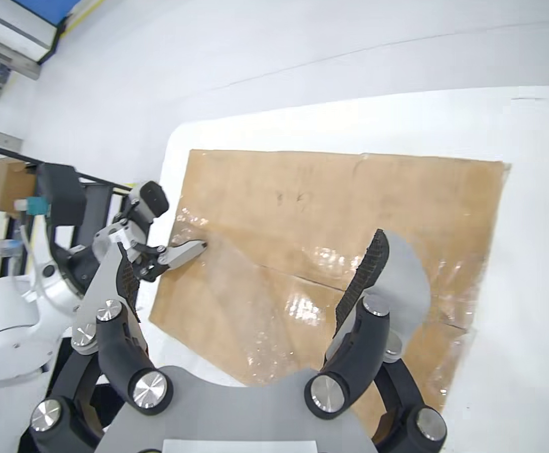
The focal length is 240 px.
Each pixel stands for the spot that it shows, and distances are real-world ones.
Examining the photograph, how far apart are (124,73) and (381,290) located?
2653 mm

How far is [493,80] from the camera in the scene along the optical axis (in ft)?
2.713

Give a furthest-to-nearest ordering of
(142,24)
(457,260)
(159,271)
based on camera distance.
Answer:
(142,24)
(159,271)
(457,260)

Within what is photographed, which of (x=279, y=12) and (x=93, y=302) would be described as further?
(x=279, y=12)

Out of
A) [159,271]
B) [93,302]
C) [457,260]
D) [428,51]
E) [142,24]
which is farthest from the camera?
[142,24]

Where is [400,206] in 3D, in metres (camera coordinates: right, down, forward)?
(0.101, -0.016, 0.203)

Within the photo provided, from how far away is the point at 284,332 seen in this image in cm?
23.2

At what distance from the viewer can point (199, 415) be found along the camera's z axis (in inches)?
2.07

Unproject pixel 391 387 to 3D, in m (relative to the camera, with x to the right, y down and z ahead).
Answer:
(0.038, 0.052, 0.078)

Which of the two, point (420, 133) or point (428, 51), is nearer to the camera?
point (420, 133)

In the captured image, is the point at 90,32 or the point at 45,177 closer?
the point at 45,177

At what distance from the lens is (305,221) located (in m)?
0.237

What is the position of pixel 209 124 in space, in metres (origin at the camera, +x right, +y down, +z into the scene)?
(-0.149, -0.226, 0.515)

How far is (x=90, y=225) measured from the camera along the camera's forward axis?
1.221 metres

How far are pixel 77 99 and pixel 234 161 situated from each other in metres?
3.134

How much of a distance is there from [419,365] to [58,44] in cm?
493.5

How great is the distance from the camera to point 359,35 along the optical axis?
1057mm

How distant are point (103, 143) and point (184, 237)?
2248 millimetres

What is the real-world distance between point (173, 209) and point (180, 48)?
1709mm

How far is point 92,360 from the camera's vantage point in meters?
0.069

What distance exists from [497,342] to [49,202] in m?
0.489

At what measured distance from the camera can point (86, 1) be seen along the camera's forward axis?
256.2 centimetres

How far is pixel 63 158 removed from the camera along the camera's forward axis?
2.206 meters
